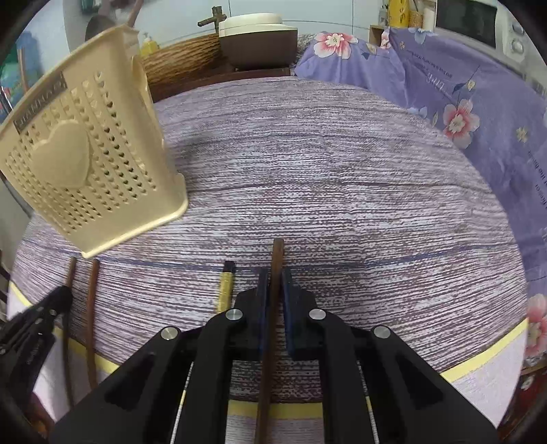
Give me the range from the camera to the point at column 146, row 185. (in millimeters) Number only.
132
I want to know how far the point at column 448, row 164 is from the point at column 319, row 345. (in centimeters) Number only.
25.9
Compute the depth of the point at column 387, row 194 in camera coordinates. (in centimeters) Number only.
16.3
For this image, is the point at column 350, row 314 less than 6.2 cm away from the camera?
No
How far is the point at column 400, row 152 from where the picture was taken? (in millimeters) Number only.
199
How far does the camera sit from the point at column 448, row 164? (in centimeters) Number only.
18.5
